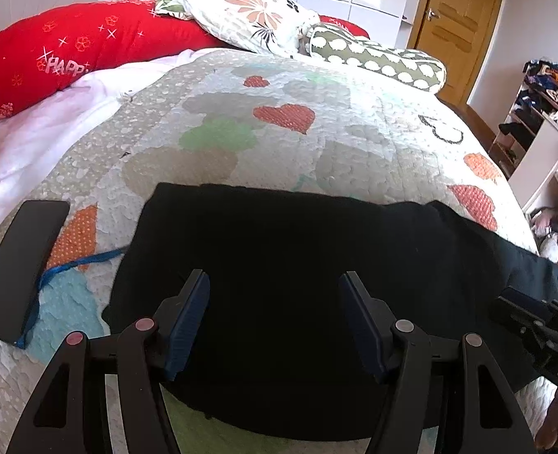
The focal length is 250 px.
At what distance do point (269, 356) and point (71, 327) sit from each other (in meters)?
0.147

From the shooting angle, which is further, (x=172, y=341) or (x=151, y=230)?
(x=151, y=230)

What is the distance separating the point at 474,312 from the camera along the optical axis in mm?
163

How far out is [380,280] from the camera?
0.167 metres

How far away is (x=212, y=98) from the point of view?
1.182ft

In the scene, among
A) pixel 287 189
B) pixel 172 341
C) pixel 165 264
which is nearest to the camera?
pixel 172 341

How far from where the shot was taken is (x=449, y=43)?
1.736m

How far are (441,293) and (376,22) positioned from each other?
2184 mm

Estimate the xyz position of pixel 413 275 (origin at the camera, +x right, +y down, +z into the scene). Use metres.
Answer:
(0.103, 0.038, 0.174)

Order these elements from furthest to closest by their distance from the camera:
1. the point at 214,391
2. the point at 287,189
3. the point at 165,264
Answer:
the point at 287,189
the point at 165,264
the point at 214,391

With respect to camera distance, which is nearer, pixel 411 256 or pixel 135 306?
pixel 135 306

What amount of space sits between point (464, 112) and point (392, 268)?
128.01 inches

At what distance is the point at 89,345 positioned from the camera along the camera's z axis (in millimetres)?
60

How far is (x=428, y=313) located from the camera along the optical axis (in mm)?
158

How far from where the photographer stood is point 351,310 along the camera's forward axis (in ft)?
0.322

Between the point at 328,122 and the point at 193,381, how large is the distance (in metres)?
0.355

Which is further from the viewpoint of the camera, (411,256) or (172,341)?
(411,256)

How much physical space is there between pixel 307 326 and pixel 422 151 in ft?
1.061

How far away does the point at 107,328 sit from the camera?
13.8 cm

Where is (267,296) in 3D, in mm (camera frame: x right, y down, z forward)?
(-6, 41, 147)

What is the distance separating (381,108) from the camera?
1.343ft

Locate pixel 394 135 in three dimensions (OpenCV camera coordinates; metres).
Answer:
(0.182, -0.141, 0.353)

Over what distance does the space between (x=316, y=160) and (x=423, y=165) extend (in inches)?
6.40
